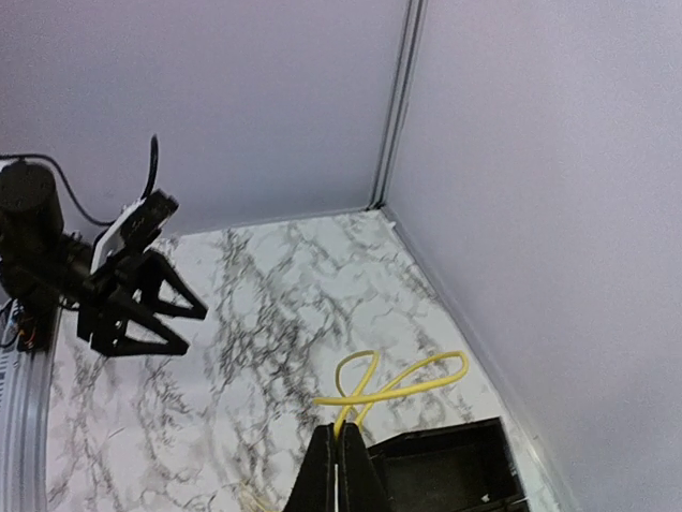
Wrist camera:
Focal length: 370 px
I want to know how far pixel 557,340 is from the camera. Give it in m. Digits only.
0.460
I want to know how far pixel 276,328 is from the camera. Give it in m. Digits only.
0.594
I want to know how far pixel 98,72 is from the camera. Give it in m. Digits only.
0.510
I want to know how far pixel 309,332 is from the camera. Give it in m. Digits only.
0.600
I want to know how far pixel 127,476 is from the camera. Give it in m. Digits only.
0.374
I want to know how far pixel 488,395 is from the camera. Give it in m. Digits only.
0.541
